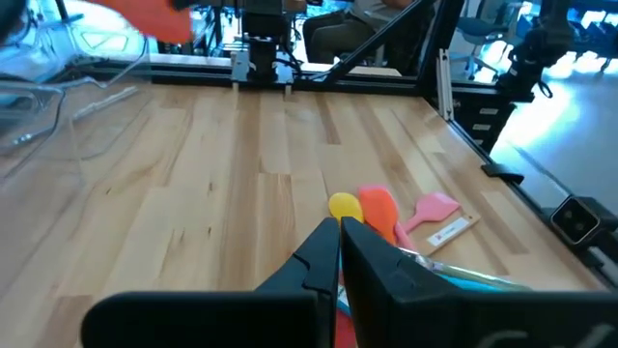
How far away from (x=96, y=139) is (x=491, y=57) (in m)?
4.007

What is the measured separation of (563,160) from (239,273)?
8.980 feet

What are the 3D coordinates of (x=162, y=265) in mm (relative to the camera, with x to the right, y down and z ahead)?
(-140, 83, 294)

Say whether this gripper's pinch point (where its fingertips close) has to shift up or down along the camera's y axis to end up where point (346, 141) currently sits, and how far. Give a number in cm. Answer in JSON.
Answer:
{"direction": "up", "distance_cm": 7.7}

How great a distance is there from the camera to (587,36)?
3.961m

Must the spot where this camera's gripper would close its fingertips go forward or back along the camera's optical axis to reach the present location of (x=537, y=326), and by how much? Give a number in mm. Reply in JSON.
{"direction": "back", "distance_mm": 74}

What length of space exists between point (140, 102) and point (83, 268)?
35.8cm

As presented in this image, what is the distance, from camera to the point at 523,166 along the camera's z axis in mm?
2139

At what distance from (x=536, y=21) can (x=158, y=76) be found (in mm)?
815

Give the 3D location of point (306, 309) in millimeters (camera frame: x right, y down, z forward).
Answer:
(0, 15, 35)

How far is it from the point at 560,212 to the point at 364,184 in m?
0.237

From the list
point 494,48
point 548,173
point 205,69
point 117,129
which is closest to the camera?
point 117,129

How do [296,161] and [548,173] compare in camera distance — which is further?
[548,173]

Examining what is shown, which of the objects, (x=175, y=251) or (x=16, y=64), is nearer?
(x=175, y=251)

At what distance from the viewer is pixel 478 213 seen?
0.402 m

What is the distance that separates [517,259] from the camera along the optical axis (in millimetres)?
343

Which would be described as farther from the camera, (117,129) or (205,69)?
(205,69)

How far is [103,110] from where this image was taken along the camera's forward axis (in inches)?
20.25

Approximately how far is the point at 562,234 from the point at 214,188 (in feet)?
1.391

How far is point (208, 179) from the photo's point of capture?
40.2 centimetres

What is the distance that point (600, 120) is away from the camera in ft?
9.586

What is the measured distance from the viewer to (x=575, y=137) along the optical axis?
101.62 inches

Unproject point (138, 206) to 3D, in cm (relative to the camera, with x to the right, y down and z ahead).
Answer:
(-19.5, 3.3, 35.2)

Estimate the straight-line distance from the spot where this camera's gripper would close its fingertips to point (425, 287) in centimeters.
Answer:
5.1

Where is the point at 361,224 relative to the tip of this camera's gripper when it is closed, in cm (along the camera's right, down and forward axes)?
(0.6, -0.4, -1.2)

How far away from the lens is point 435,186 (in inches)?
17.31

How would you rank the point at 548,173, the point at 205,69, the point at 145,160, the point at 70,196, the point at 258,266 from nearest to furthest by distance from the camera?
the point at 258,266 → the point at 70,196 → the point at 145,160 → the point at 205,69 → the point at 548,173
